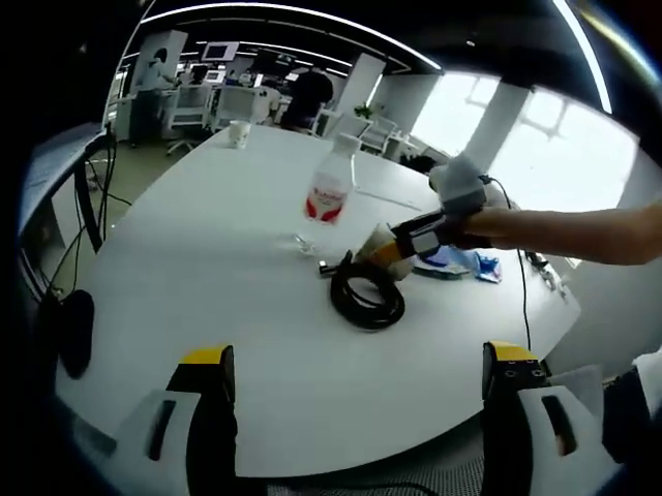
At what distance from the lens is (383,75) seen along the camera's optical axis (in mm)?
4779

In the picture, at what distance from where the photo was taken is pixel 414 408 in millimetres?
193

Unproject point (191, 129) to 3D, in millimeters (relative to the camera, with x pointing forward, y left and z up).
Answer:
(1752, 1875, 1476)

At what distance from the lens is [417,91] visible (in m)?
3.874

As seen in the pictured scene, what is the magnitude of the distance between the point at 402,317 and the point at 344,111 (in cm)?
586.9

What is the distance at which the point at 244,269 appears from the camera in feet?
0.846

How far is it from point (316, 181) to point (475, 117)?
3.792 m

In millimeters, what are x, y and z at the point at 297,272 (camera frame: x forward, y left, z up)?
(290, 72, -24)

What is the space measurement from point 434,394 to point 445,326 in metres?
0.124

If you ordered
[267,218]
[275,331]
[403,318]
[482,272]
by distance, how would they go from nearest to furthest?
[275,331], [403,318], [267,218], [482,272]

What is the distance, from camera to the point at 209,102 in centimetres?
166.5

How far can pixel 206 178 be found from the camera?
1.235 ft

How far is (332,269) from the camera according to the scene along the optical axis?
0.991 feet

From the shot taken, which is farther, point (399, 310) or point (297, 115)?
point (297, 115)

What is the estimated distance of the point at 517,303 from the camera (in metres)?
0.484

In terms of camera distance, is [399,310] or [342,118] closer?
[399,310]

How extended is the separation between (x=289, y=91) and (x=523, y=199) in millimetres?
3262
